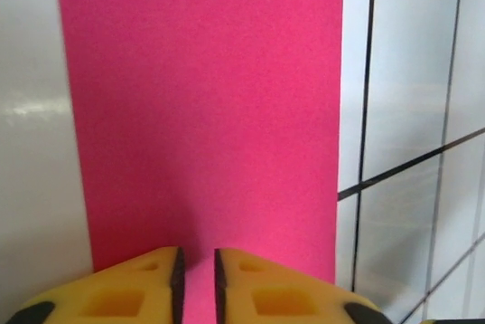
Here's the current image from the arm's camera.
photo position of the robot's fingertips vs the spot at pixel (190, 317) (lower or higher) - higher
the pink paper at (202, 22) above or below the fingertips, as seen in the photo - above
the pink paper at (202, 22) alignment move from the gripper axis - right: 1 mm / up: 57 mm
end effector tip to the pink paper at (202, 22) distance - 62 mm
